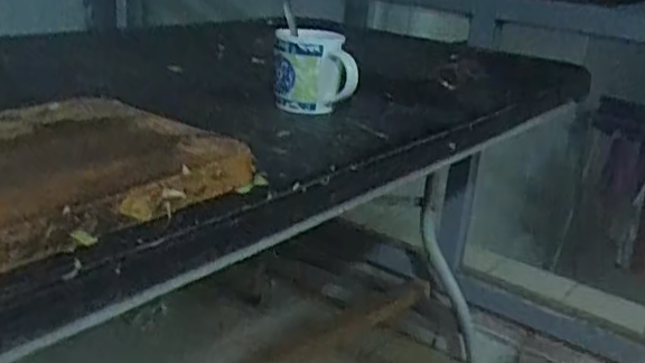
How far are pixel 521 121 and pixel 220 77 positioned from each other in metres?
0.460

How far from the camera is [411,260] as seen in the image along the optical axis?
167.4 centimetres

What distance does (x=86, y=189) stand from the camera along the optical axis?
47.2cm

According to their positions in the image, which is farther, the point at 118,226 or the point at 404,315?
the point at 404,315

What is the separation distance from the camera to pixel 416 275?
5.599ft

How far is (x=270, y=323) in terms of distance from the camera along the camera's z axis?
1775mm

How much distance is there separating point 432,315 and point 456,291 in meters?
0.076

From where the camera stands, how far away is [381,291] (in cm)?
167.5

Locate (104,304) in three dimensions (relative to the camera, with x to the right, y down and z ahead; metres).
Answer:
(-0.144, 0.081, 0.450)

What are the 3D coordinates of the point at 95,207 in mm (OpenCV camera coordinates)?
(-151, 18, 455)

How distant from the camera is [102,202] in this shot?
0.458 metres

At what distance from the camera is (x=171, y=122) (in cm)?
63.3

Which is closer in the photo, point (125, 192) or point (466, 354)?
point (125, 192)

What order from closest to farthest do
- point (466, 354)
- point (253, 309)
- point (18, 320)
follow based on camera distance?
point (18, 320)
point (466, 354)
point (253, 309)

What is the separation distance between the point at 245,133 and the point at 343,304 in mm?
1047

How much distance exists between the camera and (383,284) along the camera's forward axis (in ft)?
5.480

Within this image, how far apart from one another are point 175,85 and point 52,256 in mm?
590

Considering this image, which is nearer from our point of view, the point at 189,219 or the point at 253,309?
the point at 189,219

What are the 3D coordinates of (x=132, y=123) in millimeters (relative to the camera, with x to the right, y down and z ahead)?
(-174, -53, 627)

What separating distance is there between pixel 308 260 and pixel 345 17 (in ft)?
3.127

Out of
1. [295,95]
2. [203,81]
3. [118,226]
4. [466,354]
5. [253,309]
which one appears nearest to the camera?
[118,226]

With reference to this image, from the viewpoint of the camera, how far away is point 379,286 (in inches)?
65.91

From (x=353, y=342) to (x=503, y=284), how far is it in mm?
386
